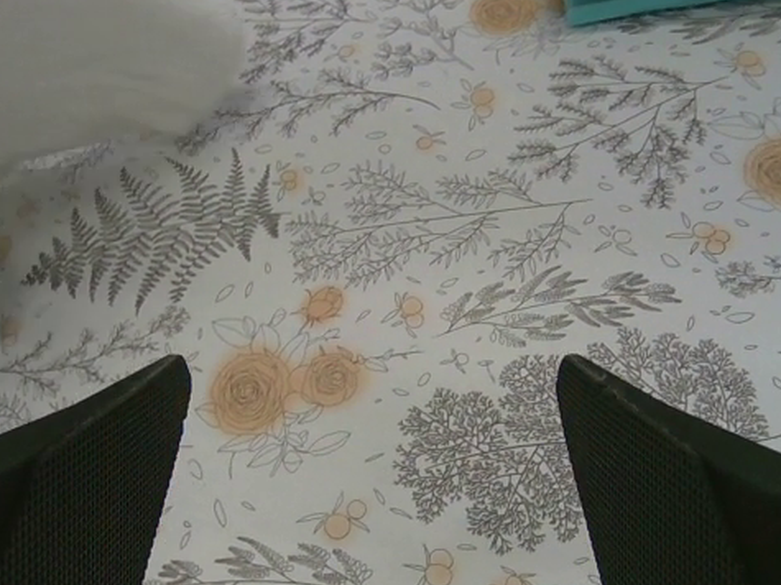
Operator: Is the target, the white cloth at (x=17, y=38), left or right of where the fingers are? Tell me briefly.
Robot: Left, I think.
Operator: Is the white cloth at (x=17, y=38) still farther away than 30 cm along the line the tool tip is pointing? Answer yes or no.
Robot: No
